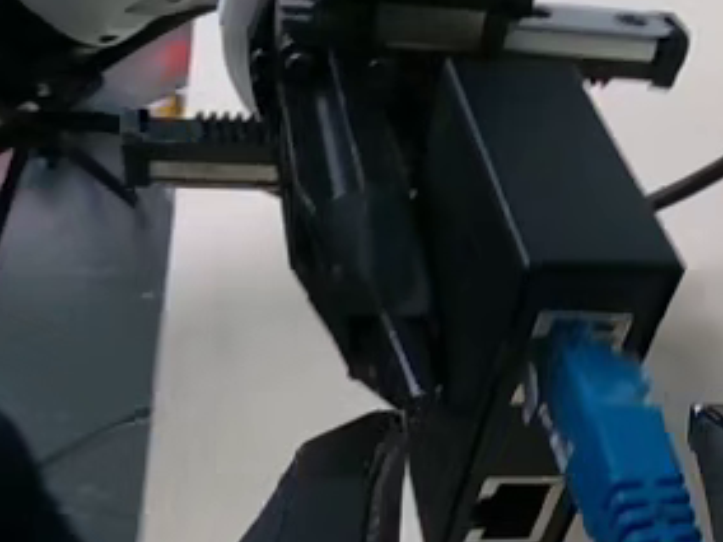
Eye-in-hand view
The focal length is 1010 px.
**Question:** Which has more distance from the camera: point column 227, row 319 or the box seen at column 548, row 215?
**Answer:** Point column 227, row 319

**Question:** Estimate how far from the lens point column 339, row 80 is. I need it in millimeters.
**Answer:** 151 mm

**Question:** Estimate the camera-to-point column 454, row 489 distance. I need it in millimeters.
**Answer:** 125 mm

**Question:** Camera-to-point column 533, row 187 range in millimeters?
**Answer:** 116 mm

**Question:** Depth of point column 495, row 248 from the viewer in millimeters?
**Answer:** 113 mm

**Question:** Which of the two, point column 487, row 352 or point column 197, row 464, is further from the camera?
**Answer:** Point column 197, row 464

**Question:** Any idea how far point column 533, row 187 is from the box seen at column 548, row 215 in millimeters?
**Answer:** 5 mm

